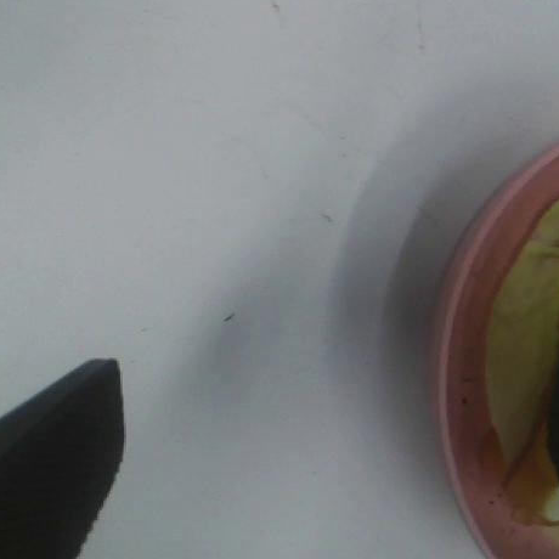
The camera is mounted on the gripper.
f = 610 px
Which way should the end effector shift to line up with the pink plate at (466, 340), left or right?
Hmm, right.
Tell me the along-axis distance from the gripper's tips to the pink plate at (466, 340).
Estimated 0.112 m.
